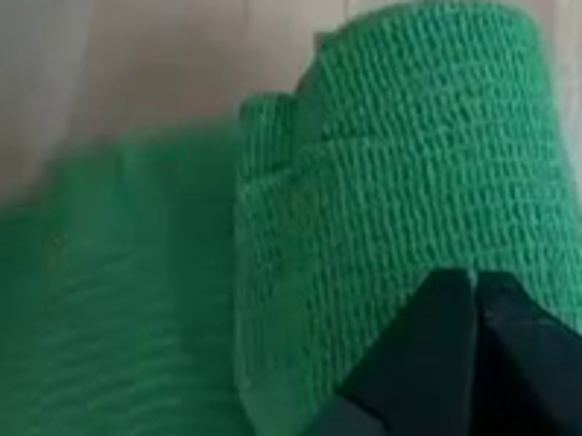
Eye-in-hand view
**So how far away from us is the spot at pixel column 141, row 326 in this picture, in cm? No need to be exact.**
15 centimeters.

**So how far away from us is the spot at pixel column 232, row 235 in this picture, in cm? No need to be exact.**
15 centimeters.

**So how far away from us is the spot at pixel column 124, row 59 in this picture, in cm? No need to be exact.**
18 centimeters.

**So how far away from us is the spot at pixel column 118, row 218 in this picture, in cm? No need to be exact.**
16 centimeters.

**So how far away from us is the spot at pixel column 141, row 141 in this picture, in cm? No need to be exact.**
17 centimeters.

